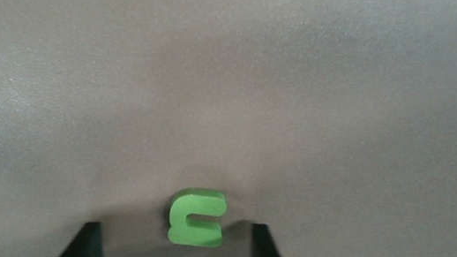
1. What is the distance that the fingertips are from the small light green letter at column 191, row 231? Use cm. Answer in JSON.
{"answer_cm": 2.2}
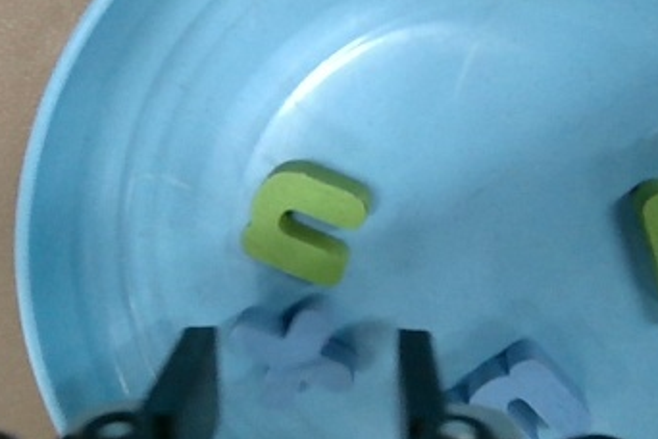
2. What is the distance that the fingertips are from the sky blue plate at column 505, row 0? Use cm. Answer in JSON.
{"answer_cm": 9.6}
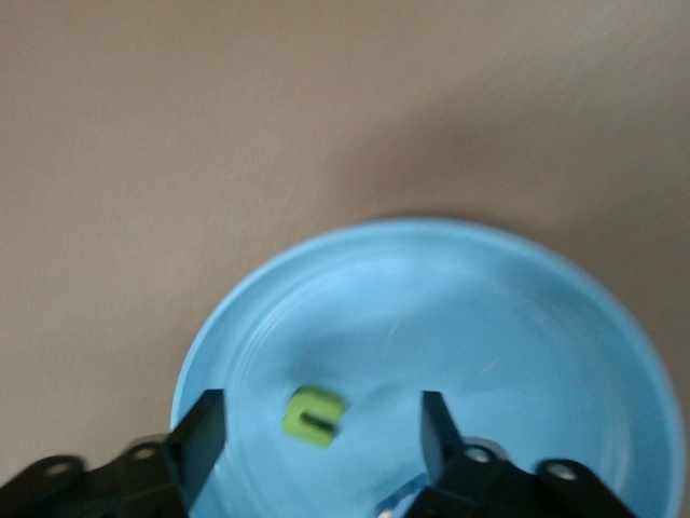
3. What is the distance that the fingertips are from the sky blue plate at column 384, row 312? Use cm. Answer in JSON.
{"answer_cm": 5.1}
